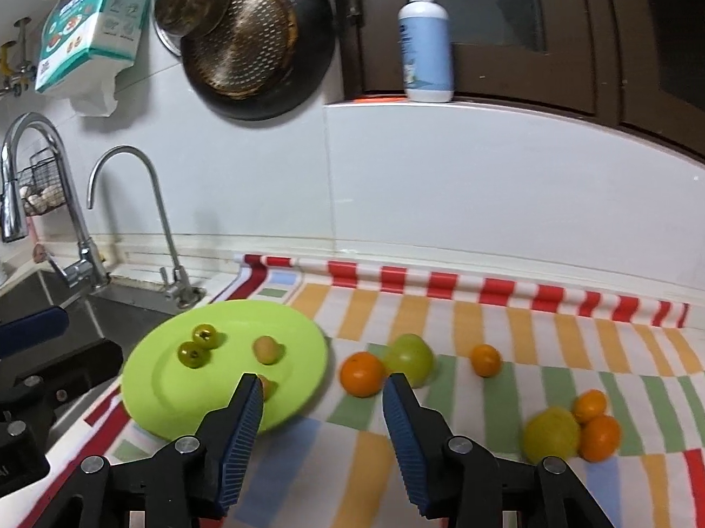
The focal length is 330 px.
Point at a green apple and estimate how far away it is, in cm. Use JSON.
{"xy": [410, 358], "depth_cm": 28.3}
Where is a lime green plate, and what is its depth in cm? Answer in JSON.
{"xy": [145, 380], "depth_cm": 30.6}
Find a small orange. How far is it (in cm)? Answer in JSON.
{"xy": [486, 359], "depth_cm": 29.0}
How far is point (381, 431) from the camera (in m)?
0.261
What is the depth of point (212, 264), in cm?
55.0
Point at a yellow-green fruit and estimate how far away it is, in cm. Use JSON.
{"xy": [550, 433], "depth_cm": 18.8}
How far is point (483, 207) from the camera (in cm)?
36.8
